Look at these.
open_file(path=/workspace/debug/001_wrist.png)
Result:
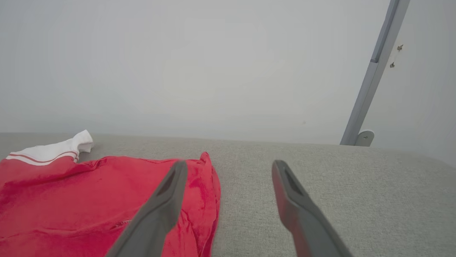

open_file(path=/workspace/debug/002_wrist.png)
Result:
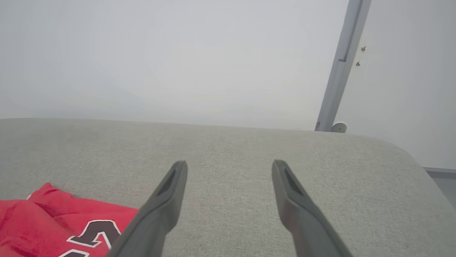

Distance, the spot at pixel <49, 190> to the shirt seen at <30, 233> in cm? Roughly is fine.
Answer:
10 cm.
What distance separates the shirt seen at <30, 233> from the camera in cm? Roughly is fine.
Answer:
21 cm.
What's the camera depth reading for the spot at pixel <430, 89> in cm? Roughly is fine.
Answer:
61 cm.
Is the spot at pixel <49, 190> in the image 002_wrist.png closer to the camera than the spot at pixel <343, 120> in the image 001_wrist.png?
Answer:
Yes.
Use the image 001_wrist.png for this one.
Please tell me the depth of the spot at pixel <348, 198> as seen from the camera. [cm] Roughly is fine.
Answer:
28 cm.
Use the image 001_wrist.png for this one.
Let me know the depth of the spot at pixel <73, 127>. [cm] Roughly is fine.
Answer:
61 cm.
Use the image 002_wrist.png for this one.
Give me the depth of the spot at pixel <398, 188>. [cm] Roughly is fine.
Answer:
33 cm.
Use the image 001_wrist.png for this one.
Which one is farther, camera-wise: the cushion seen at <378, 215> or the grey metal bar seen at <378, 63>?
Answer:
The grey metal bar.
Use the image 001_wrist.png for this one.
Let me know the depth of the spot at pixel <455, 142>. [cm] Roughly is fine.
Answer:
60 cm.
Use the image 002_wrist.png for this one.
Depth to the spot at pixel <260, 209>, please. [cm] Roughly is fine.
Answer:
28 cm.
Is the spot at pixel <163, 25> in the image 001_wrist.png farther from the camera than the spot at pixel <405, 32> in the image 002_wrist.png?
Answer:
No.
